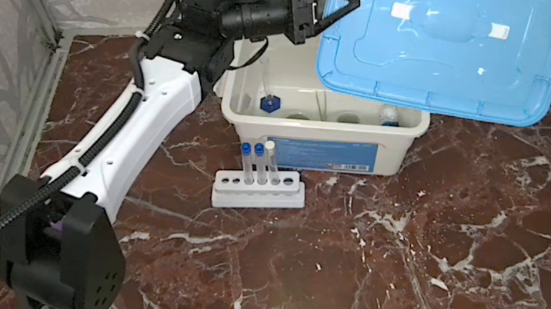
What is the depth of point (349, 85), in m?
0.765
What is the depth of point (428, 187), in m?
1.010
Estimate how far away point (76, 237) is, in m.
0.464
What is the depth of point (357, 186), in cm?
101.1
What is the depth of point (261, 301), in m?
0.878
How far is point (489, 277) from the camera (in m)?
0.904
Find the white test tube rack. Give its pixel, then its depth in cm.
(233, 190), 96.7 cm
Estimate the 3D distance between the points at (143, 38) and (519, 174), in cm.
72.8
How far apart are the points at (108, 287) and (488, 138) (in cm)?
77.6
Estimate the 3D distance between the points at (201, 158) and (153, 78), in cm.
48.5
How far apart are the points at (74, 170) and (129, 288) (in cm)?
47.1
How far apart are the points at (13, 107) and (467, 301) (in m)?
0.926
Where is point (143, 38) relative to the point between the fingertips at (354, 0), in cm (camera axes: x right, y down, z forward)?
-24.9, 5.7, -9.0
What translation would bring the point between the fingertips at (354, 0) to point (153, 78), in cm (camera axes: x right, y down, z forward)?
-22.3, 10.2, -15.0
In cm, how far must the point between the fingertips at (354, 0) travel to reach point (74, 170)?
40.3
